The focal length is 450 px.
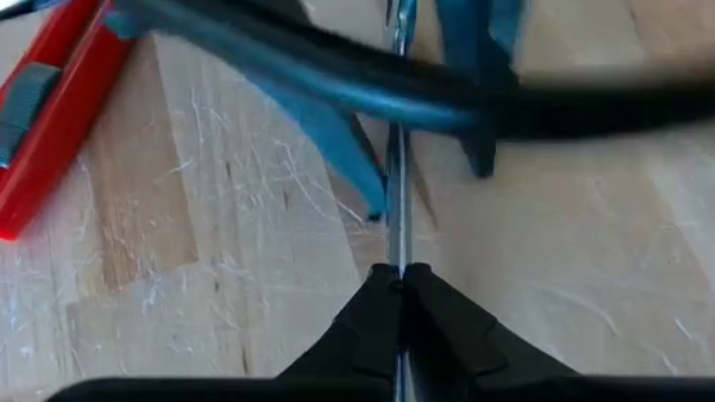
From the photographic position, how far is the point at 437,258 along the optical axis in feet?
0.413

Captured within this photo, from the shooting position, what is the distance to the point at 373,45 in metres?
0.147

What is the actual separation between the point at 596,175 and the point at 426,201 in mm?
49

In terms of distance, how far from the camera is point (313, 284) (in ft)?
0.420

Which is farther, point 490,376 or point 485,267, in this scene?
point 485,267

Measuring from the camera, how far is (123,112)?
0.152 meters

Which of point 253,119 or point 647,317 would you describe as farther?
point 253,119

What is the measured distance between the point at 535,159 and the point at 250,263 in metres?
0.088

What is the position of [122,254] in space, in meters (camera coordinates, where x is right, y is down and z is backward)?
(-0.071, 0.016, -0.138)

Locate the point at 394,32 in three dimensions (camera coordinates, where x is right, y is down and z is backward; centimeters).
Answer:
(1.2, -5.5, -14.7)

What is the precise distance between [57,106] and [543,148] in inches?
5.82

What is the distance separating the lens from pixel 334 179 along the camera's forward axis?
136 millimetres

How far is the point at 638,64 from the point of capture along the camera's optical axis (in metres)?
0.134

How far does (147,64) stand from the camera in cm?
15.6

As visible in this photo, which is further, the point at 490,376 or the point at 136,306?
the point at 136,306

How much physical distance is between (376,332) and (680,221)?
10.0 centimetres

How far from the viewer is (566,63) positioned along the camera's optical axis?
0.137 meters

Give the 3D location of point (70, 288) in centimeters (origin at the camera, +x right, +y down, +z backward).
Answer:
(-8.7, 2.6, -13.7)

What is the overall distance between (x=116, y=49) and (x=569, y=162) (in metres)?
0.149

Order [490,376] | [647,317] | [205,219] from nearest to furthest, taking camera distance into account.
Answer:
[490,376], [647,317], [205,219]

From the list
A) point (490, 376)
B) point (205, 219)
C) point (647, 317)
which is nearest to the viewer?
point (490, 376)

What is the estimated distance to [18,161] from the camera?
0.135m
